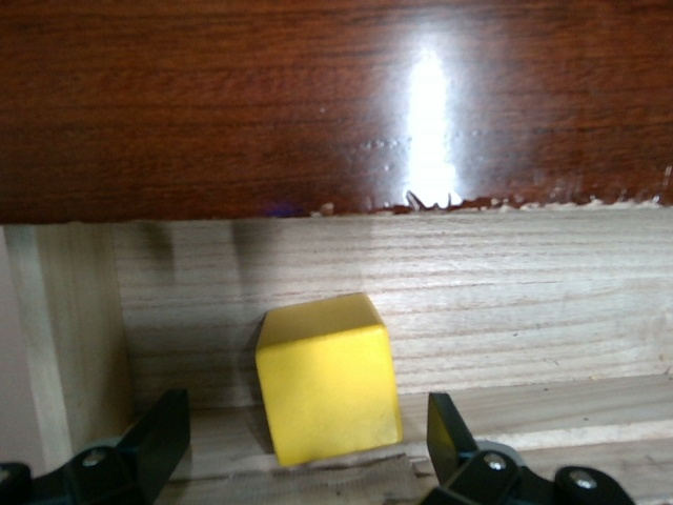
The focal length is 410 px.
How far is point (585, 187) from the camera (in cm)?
10.8
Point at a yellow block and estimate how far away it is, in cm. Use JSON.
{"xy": [323, 357], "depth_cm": 15.0}
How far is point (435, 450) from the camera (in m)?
0.135
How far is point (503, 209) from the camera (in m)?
0.108
